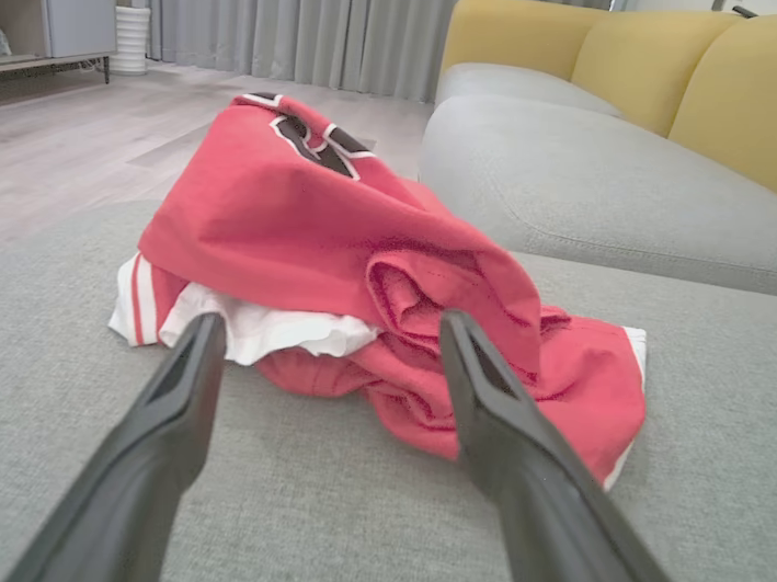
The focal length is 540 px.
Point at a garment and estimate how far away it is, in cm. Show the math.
Position in the image: (340, 251)
Edges: (162, 204), (644, 379)
Apparent span = √((644 - 162)² + (379 - 204)²) = 513 px
True span ≈ 24.0 cm
Depth = focal length × true span / apparent span = 540 × 24.0 / 513 = 25.3 cm
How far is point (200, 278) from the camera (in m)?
0.246
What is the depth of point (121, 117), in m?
2.153
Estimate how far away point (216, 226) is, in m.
0.231
